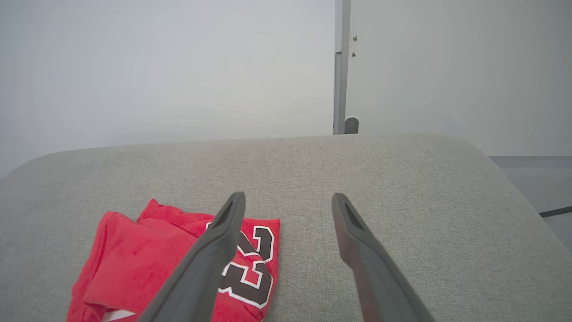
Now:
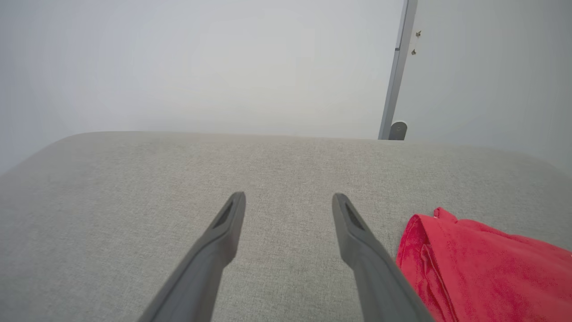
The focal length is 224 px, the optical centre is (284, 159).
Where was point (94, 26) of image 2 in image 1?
[51, 48]
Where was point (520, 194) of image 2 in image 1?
[431, 169]
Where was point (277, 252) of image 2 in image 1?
hidden
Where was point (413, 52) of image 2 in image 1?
[353, 54]
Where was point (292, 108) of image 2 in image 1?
[253, 112]
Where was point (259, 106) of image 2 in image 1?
[222, 113]
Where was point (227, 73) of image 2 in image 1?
[188, 84]
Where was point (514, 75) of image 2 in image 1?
[442, 68]
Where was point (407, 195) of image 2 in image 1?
[339, 179]
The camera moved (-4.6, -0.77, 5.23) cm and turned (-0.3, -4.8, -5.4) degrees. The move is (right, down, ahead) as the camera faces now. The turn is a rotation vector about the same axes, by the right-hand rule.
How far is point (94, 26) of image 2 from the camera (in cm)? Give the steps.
Match in image 1: (51, 48)
Lens distortion: too large to triangulate
Depth ≈ 61.9 cm
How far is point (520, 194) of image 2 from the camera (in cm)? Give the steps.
Match in image 1: (431, 169)
Lens distortion: too large to triangulate
Depth ≈ 27.3 cm
